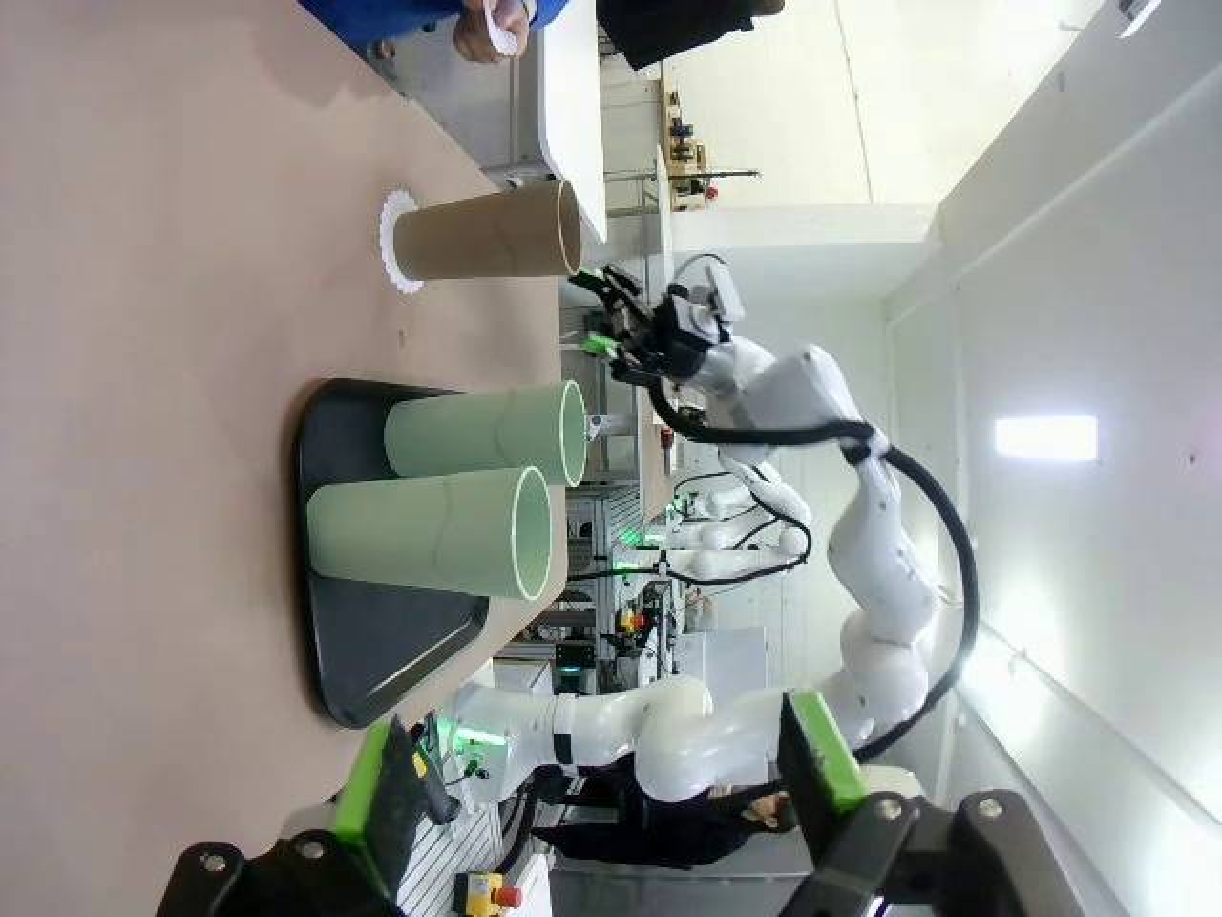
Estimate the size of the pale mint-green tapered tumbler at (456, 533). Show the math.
True span ≈ 17.0 cm
Endpoints: (308, 533), (550, 533)
Span in the image = 550 - 308 = 242 px
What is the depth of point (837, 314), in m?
4.895
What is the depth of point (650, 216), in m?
3.929
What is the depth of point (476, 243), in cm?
55.9
